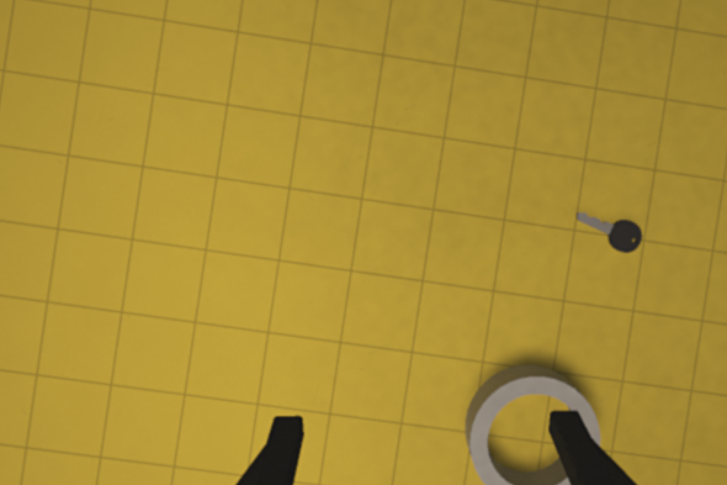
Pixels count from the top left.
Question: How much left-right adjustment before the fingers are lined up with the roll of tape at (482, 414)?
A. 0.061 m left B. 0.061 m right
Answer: B

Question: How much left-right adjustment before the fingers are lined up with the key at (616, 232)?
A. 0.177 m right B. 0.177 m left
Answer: A

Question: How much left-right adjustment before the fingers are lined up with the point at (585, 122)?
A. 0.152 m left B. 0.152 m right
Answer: B

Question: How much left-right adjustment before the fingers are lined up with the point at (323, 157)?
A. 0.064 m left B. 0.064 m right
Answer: A

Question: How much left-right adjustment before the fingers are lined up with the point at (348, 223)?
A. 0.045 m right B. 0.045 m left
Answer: B

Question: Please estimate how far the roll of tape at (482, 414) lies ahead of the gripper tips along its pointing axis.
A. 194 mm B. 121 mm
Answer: A

